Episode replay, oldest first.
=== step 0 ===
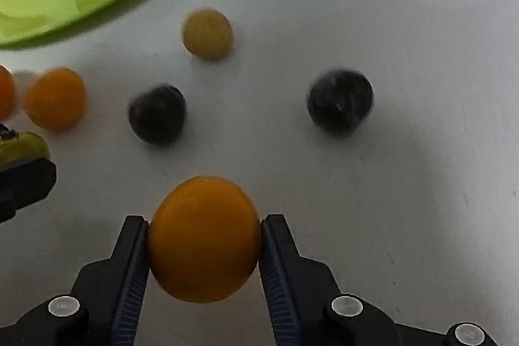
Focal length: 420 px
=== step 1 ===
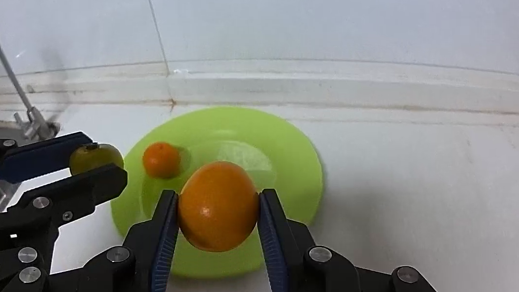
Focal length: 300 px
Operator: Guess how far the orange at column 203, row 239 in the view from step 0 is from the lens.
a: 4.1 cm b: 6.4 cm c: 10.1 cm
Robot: c
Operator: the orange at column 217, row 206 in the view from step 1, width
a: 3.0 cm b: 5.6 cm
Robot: a
